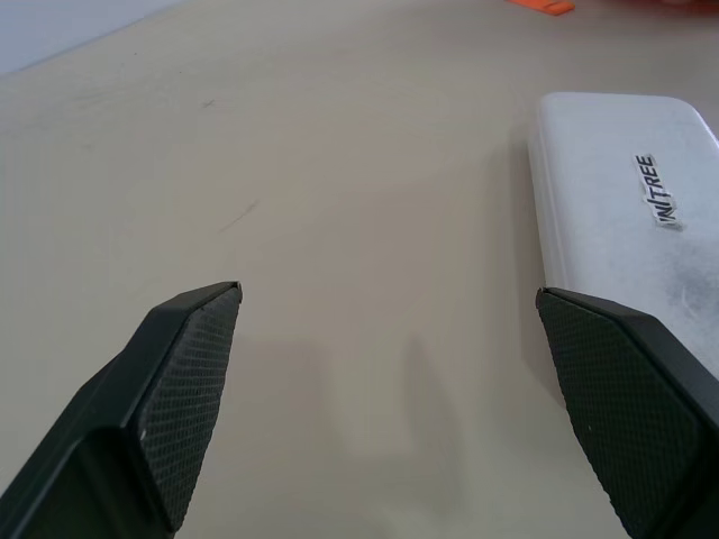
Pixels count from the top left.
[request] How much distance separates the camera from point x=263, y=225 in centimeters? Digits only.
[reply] 20.1
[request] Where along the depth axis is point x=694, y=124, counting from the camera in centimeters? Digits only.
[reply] 19.1
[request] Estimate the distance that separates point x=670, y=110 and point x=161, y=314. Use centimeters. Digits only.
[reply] 23.0
